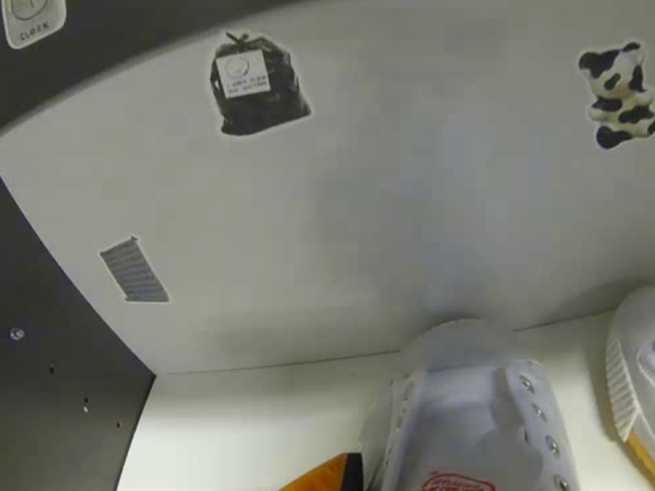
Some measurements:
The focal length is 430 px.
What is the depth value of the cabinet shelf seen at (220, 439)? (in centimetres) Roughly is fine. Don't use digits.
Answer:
Twenty-two centimetres.
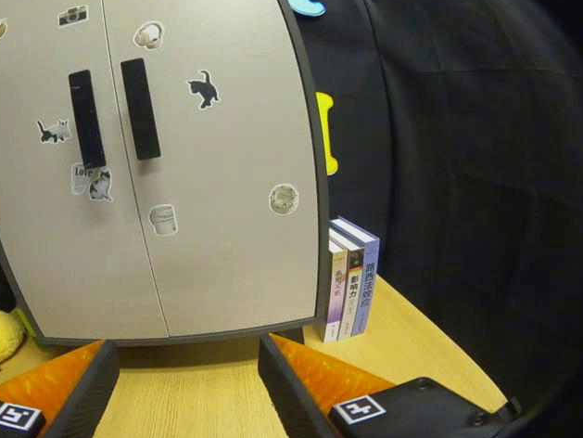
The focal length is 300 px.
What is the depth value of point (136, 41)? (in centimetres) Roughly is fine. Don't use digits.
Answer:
Twenty-eight centimetres.
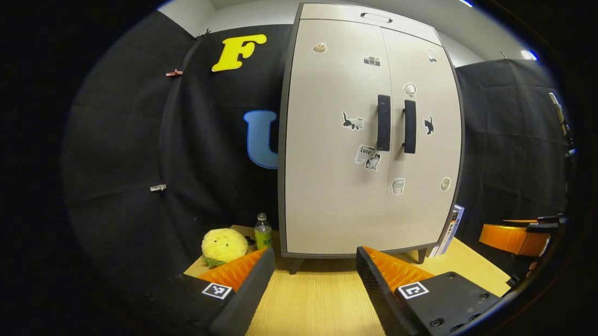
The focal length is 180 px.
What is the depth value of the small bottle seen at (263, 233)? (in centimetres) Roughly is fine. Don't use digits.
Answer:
Fifty-five centimetres.
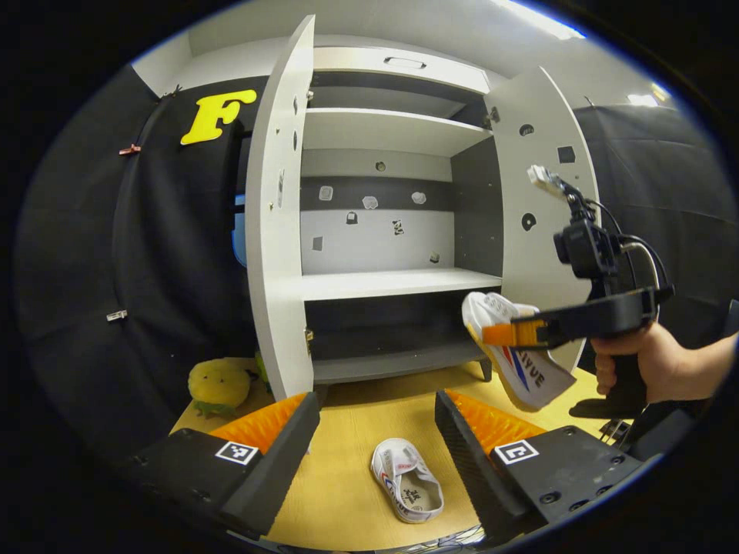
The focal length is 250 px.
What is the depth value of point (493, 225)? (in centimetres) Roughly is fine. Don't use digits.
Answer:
Fifty-six centimetres.
